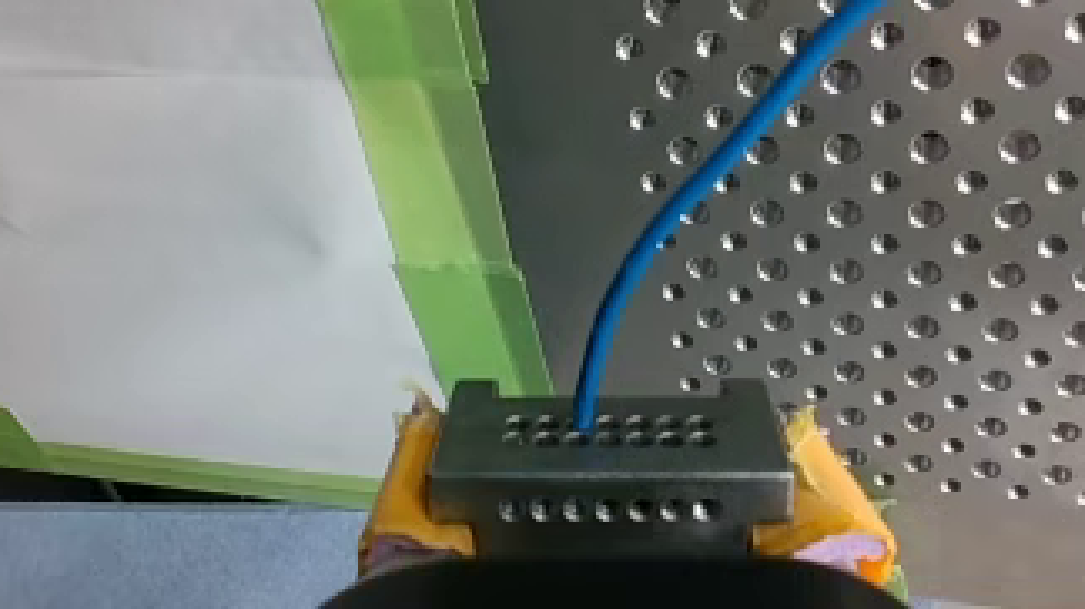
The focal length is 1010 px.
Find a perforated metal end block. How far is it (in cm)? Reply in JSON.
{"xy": [658, 486], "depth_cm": 10.6}
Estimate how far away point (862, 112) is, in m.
0.246
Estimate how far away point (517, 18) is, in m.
0.253
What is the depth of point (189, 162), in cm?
32.6
